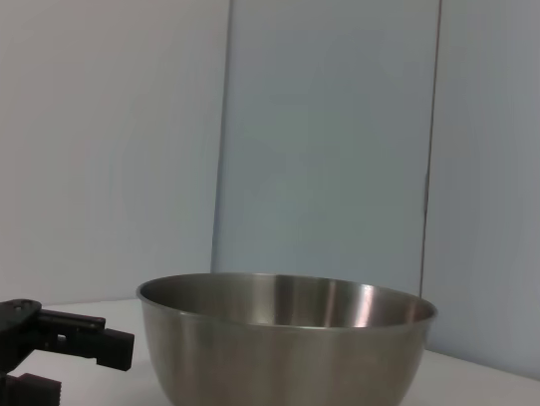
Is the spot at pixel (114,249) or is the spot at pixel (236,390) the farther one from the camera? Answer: spot at pixel (114,249)
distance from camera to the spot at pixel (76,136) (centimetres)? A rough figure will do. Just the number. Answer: 81
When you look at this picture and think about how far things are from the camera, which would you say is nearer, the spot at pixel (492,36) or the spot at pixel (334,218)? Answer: spot at pixel (492,36)
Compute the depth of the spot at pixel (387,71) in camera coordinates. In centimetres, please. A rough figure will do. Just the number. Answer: 74
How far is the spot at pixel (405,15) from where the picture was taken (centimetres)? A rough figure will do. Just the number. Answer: 72
